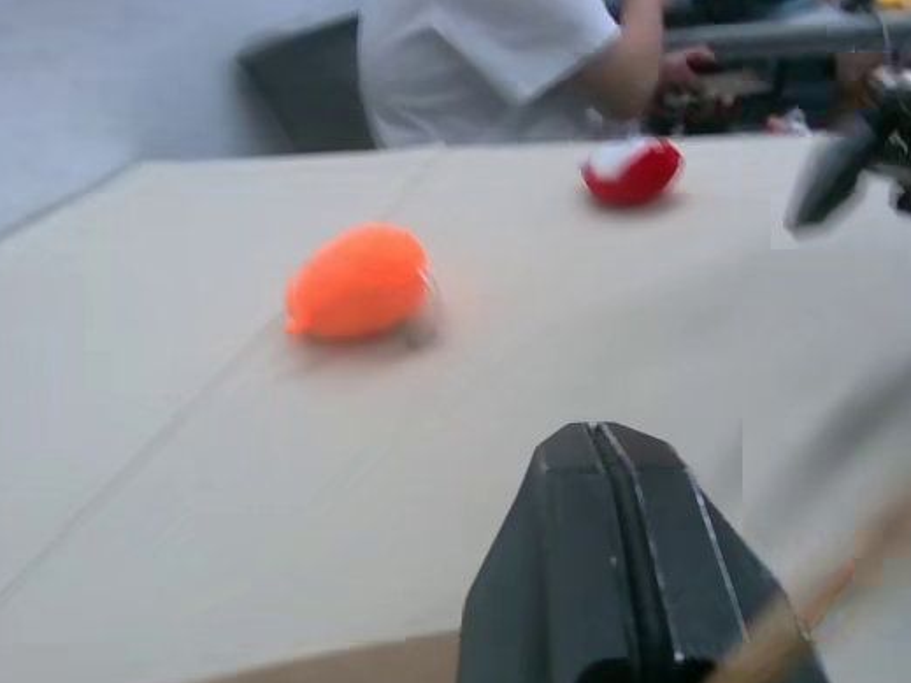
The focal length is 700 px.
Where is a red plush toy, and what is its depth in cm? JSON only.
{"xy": [632, 171], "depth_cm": 50.5}
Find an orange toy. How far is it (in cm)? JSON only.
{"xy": [364, 285], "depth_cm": 39.0}
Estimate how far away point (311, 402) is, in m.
0.374
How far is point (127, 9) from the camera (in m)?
0.831
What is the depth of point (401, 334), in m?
0.419
